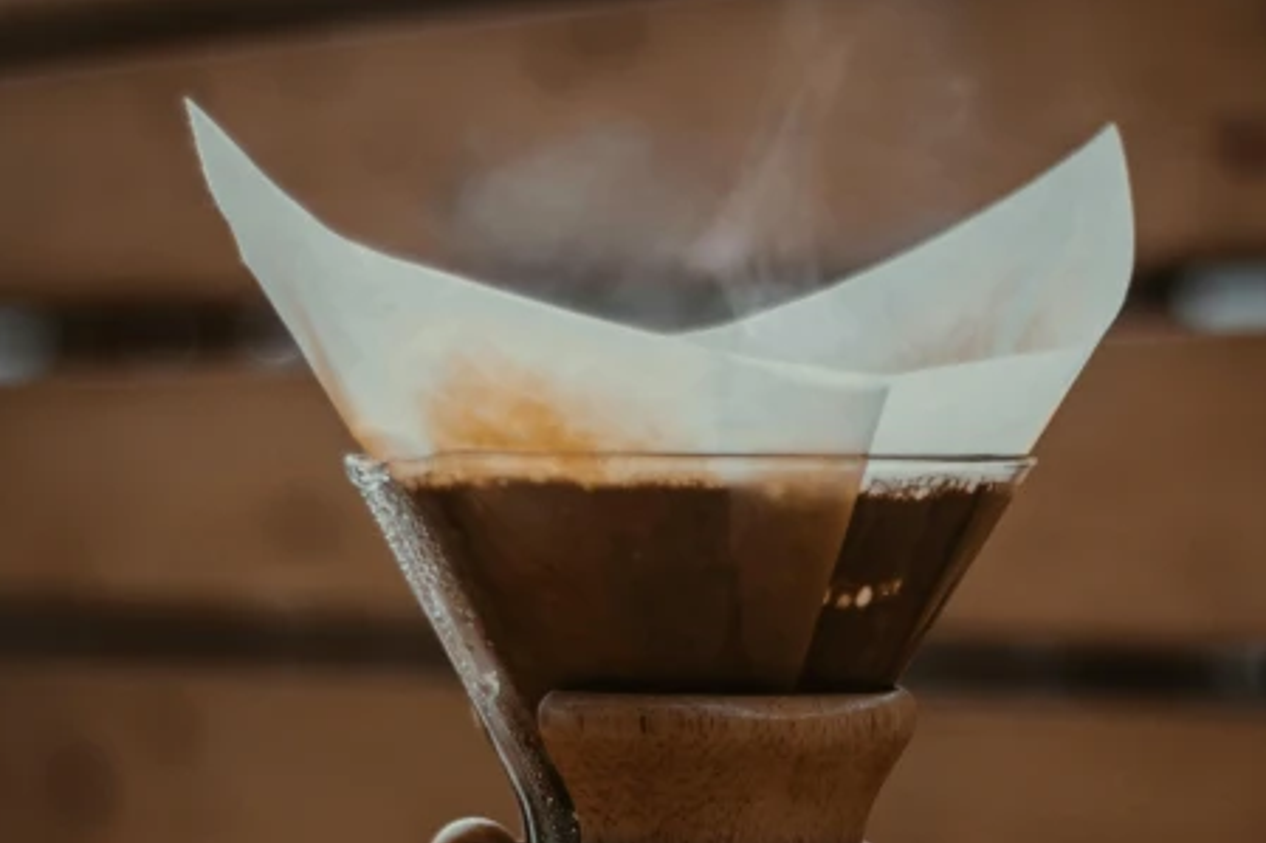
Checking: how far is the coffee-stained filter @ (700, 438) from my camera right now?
894 mm
